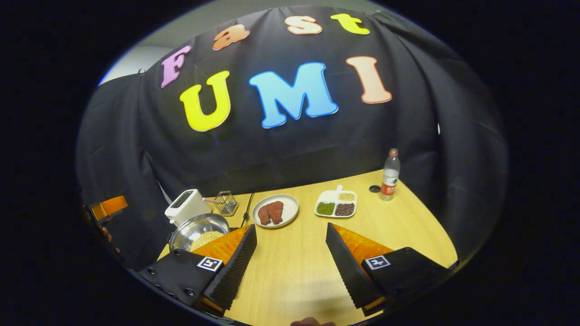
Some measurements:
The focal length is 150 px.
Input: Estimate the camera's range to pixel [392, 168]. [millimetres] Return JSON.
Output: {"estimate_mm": 423}
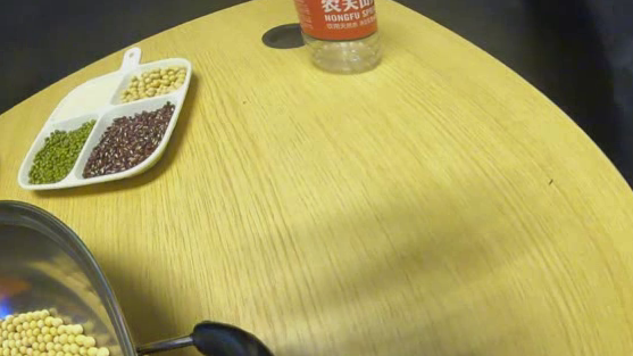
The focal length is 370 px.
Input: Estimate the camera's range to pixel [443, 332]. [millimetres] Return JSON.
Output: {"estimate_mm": 143}
